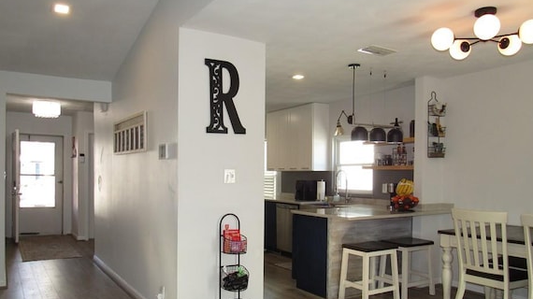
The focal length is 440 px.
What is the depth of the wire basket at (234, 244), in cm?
328.1
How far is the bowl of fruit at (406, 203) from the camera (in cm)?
473.4
